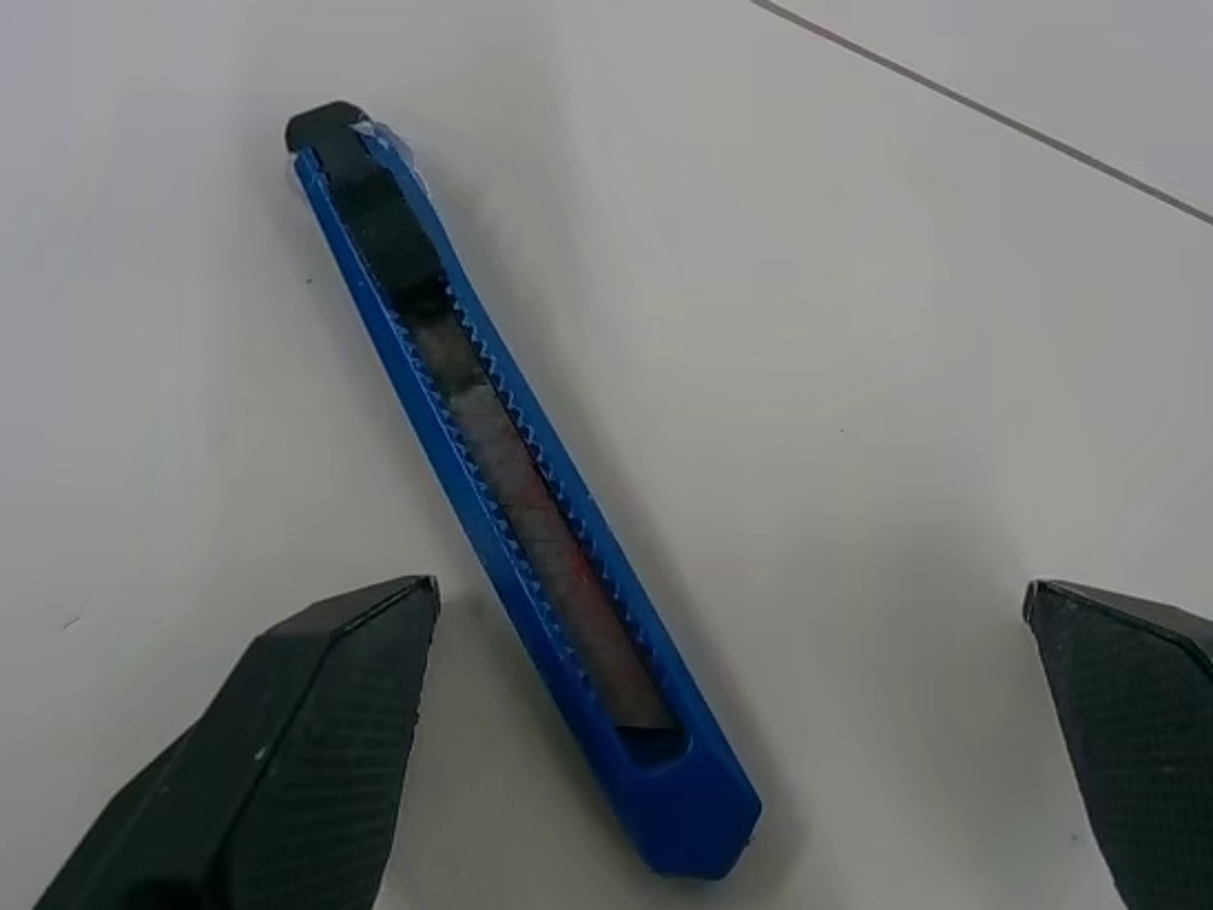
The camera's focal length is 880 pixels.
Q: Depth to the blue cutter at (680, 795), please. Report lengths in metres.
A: Around 0.092 metres.
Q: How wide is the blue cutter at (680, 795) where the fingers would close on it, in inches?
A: It measures about 0.6 inches.
